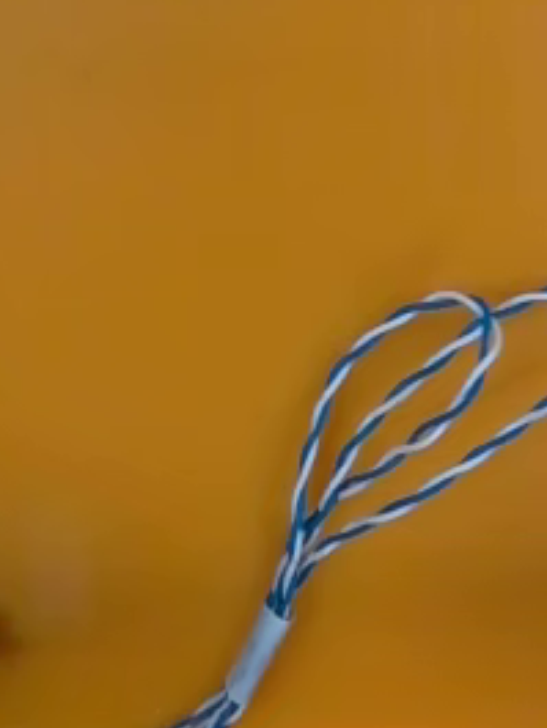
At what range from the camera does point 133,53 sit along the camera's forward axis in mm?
153

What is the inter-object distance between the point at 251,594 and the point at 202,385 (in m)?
0.04

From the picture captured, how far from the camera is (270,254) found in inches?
6.40

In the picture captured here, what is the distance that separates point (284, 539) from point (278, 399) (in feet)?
0.08

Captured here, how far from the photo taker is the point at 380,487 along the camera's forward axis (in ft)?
0.58

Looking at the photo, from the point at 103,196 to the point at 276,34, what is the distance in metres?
0.04

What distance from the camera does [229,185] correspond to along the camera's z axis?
0.16m

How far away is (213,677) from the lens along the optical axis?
19.2 cm

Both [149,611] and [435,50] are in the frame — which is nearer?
[435,50]

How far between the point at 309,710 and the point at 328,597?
0.02 m

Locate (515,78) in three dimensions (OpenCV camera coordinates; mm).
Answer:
(34, -40, 151)

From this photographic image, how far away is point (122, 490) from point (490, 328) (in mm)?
65

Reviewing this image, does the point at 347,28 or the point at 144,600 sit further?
the point at 144,600

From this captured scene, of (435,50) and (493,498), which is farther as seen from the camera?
(493,498)

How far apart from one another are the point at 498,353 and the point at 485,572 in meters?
0.04

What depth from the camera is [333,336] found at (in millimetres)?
167

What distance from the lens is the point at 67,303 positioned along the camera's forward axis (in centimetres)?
16.7

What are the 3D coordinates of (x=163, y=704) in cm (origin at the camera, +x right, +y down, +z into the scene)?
(-2.0, 6.1, 19.5)

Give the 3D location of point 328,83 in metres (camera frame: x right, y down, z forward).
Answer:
(0.008, -0.040, 0.153)

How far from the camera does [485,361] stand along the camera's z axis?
0.548 ft

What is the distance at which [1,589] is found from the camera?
0.19 metres
